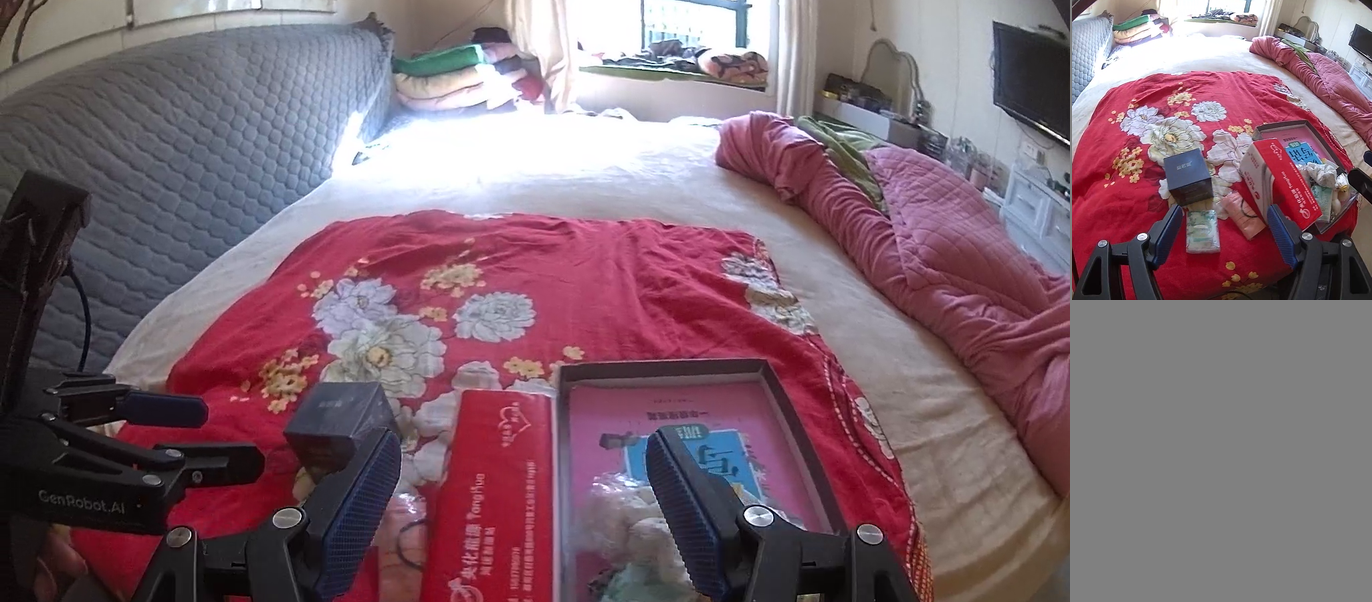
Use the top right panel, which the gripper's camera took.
Q1. If you stretched a string from the dark box near (1188, 177) straight to the white scrunchie near (1323, 173), how long would it be? Measure in millimeters.
A1. 252

Q2. Planning a pinch grasp on the dark box near (1188, 177): how wide is it? Measure in millimeters.
A2. 71

